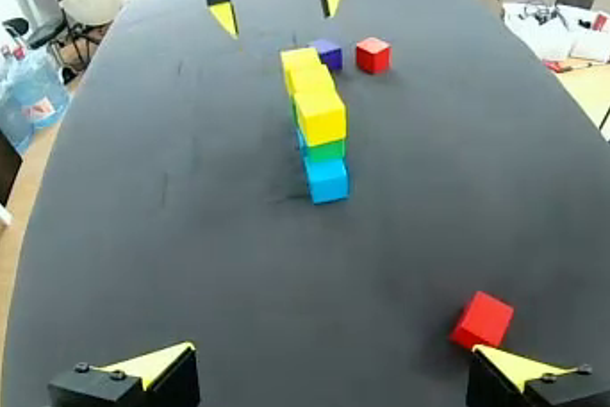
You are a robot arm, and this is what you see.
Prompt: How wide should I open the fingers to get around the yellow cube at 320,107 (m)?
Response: 0.034

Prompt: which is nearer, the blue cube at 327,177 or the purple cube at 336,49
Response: blue cube

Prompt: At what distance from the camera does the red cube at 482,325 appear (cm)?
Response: 22.7

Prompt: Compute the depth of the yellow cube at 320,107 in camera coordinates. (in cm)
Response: 26.0

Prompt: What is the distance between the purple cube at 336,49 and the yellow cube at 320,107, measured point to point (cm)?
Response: 19.1

